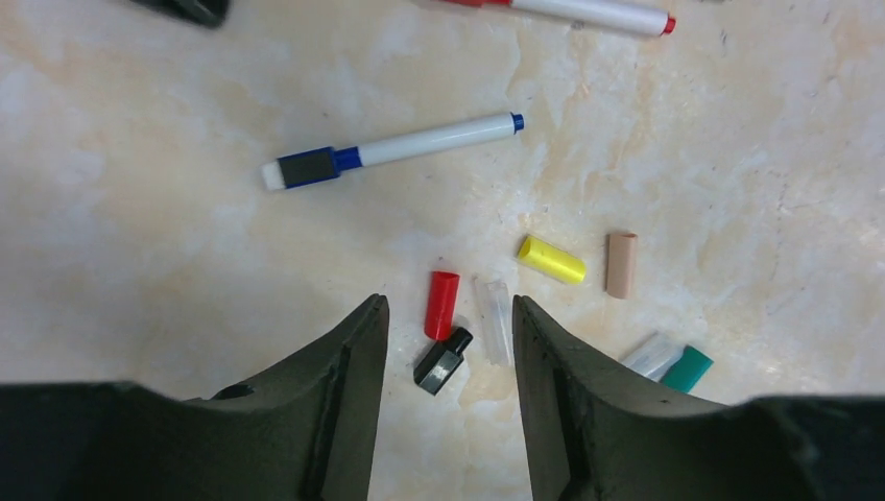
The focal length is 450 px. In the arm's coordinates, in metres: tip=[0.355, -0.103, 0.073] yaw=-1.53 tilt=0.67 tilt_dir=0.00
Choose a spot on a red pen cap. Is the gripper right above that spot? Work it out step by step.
Red pen cap: pixel (444, 281)
Going straight down, the gripper lands at: (445, 265)
Gap right in the image ≈ 0.000 m
Gap up in the image ≈ -0.006 m
Image right, in the arm's axes = (cos(yaw), sin(yaw)) = (cos(-1.53), sin(-1.53)) = (0.041, -0.999)
Image up, in the arm's axes = (-sin(yaw), cos(yaw)) = (0.999, 0.041)
Move = gap right × image right + gap up × image up = 0.000 × (0.041, -0.999) + (-0.006) × (0.999, 0.041) = (-0.006, 0.000) m
Goal = tip + move = (0.355, -0.103) + (-0.006, 0.000) = (0.349, -0.103) m
Distance to move = √((-0.006)² + 0.000²) = 0.006 m
Lined up (within 0.02 m)? 0.006 < 0.02, so yes
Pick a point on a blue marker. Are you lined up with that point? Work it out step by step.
Blue marker: pixel (308, 167)
Going straight down, the gripper lands at: (445, 265)
Gap right in the image ≈ -0.056 m
Gap up in the image ≈ 0.045 m
Image right, in the arm's axes = (cos(yaw), sin(yaw)) = (cos(-1.53), sin(-1.53)) = (0.041, -0.999)
Image up, in the arm's axes = (-sin(yaw), cos(yaw)) = (0.999, 0.041)
Move = gap right × image right + gap up × image up = -0.056 × (0.041, -0.999) + 0.045 × (0.999, 0.041) = (0.043, 0.058) m
Goal = tip + move = (0.355, -0.103) + (0.043, 0.058) = (0.398, -0.045) m
Distance to move = √(0.043² + 0.058²) = 0.072 m
Lined up (within 0.02 m)? 0.072 ≥ 0.02, so no
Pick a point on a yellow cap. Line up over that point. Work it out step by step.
Yellow cap: pixel (539, 256)
Going straight down, the gripper lands at: (445, 265)
Gap right in the image ≈ 0.042 m
Gap up in the image ≈ 0.006 m
Image right, in the arm's axes = (cos(yaw), sin(yaw)) = (cos(-1.53), sin(-1.53)) = (0.041, -0.999)
Image up, in the arm's axes = (-sin(yaw), cos(yaw)) = (0.999, 0.041)
Move = gap right × image right + gap up × image up = 0.042 × (0.041, -0.999) + 0.006 × (0.999, 0.041) = (0.008, -0.042) m
Goal = tip + move = (0.355, -0.103) + (0.008, -0.042) = (0.363, -0.145) m
Distance to move = √(0.008² + (-0.042)²) = 0.043 m
Lined up already (within 0.02 m)? 0.043 ≥ 0.02, so no
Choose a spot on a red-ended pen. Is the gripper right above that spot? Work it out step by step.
Red-ended pen: pixel (652, 25)
Going straight down, the gripper lands at: (445, 265)
Gap right in the image ≈ 0.087 m
Gap up in the image ≈ 0.106 m
Image right, in the arm's axes = (cos(yaw), sin(yaw)) = (cos(-1.53), sin(-1.53)) = (0.041, -0.999)
Image up, in the arm's axes = (-sin(yaw), cos(yaw)) = (0.999, 0.041)
Move = gap right × image right + gap up × image up = 0.087 × (0.041, -0.999) + 0.106 × (0.999, 0.041) = (0.109, -0.083) m
Goal = tip + move = (0.355, -0.103) + (0.109, -0.083) = (0.464, -0.186) m
Distance to move = √(0.109² + (-0.083)²) = 0.137 m
Lined up (within 0.02 m)? 0.137 ≥ 0.02, so no
